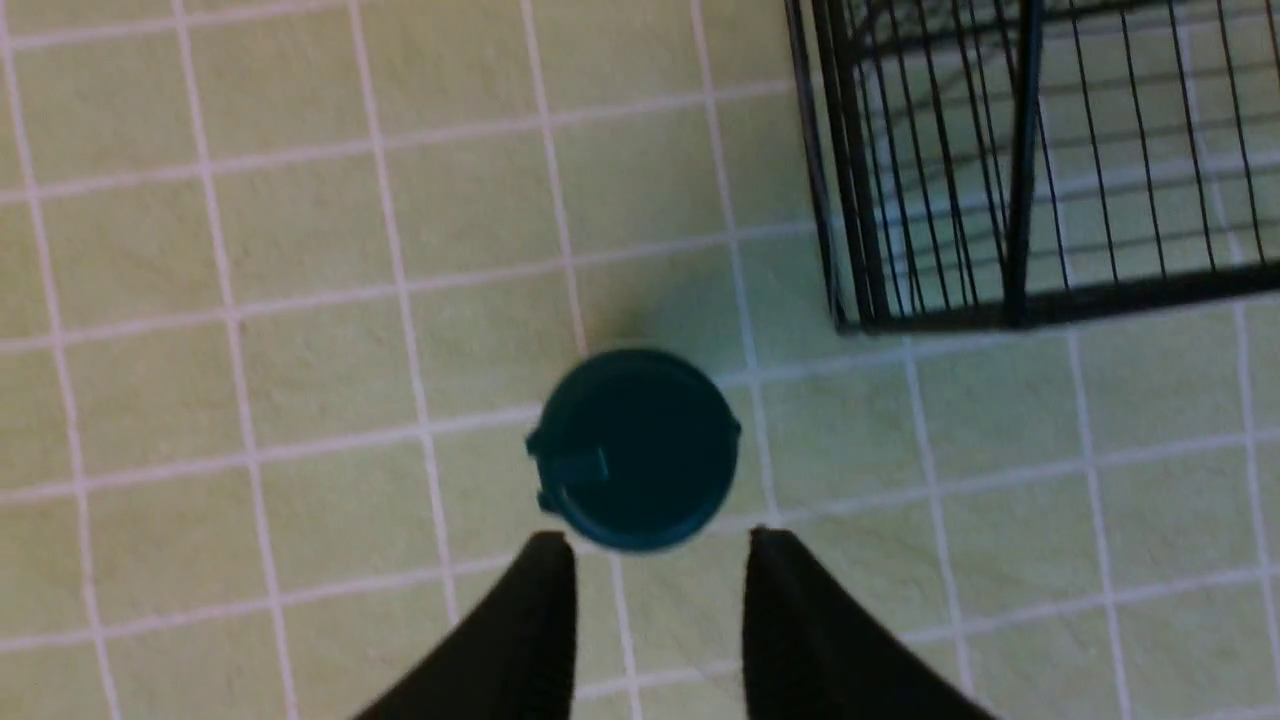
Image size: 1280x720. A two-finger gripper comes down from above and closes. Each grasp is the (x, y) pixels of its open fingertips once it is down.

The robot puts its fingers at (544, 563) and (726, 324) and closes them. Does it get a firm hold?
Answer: Yes

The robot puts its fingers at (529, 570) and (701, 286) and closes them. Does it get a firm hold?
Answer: Yes

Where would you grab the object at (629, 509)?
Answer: [[495, 502], [758, 374]]

